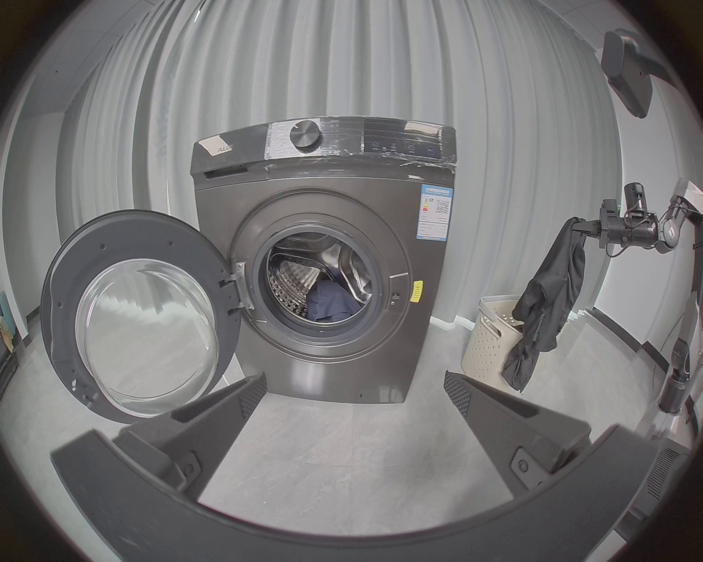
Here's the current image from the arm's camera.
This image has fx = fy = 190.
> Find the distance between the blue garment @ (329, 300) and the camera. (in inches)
approx. 24.1 in
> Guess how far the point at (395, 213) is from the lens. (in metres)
approx. 0.358 m
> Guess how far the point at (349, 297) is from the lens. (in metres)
approx. 0.651 m
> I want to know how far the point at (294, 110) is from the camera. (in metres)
approx. 0.668 m
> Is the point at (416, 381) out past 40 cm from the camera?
yes
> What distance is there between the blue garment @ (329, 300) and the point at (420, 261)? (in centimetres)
approx. 32.7 cm
